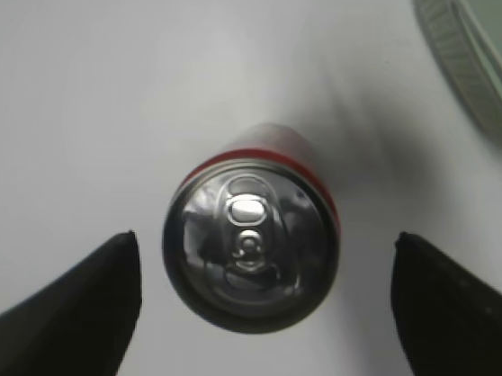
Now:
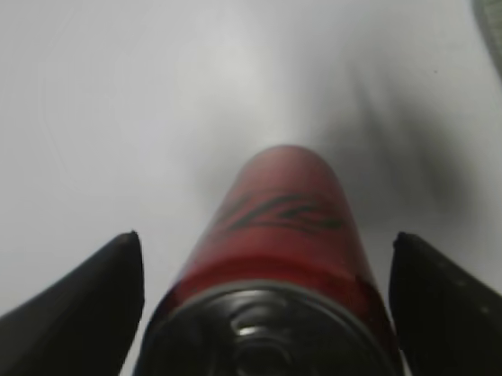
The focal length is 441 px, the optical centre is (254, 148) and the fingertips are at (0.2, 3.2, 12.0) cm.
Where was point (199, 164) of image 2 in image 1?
[197, 141]
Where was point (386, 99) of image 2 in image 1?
[349, 86]
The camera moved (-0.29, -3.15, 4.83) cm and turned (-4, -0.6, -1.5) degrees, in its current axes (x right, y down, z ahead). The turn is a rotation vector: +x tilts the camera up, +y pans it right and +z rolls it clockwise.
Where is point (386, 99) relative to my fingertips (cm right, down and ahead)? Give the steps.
In image 1: (349, 86)
Lens distortion: small
With the camera's turn undone = (349, 86) rotated by (4, 0.6, 1.5) degrees = (357, 57)
Shift in y = 57 − 99 = -42 px
Pixels from centre = 57 − 148 = -91 px
Depth = (focal length × move down − pixels from centre × move ahead) ÷ shift = (441 × (-3.15) − (-91) × 4.83) ÷ (-42) = (-1389.15 − (-439.53)) ÷ (-42) = -949.62 ÷ (-42) = 22.6 cm
Right of the camera = (x − centre x) × depth ÷ focal length = (386 − 254) × 22.6 ÷ 441 = 6.8 cm
Down from the camera = (y − centre y) × depth ÷ focal length = (99 − 148) × 22.6 ÷ 441 = -2.5 cm
Offset = (right, down, depth) − fingertips = (6.8, -2.5, 22.6) − (0.2, 3.2, 12.0) = (6.6, -5.7, 10.6) cm
Is that point where the fingertips would close? no
